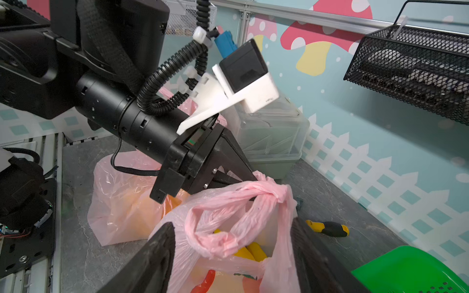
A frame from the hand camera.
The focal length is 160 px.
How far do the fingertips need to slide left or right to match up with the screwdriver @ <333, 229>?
Right by 26.1 cm
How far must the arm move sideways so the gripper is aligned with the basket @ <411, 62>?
Right by 31.7 cm
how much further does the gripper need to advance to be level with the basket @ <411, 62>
Approximately 25.8 cm
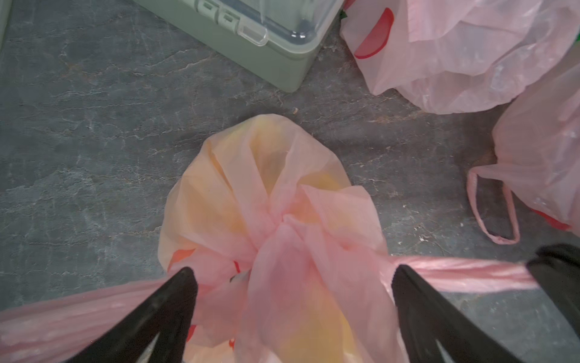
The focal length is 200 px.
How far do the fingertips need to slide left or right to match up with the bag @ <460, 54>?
Right by 15.5 cm
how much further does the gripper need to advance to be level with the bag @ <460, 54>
Approximately 15.2 cm
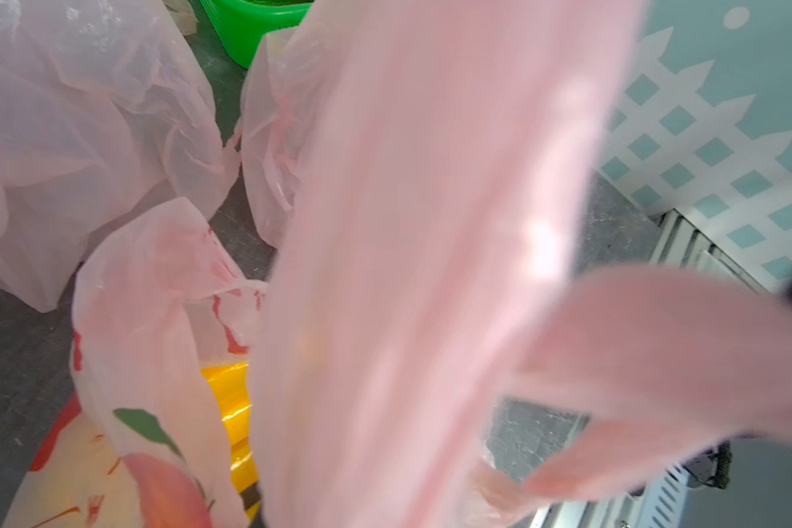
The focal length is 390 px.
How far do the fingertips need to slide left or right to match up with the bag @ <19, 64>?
Left by 16.9 cm
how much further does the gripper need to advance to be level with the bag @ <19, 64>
Approximately 16.4 cm
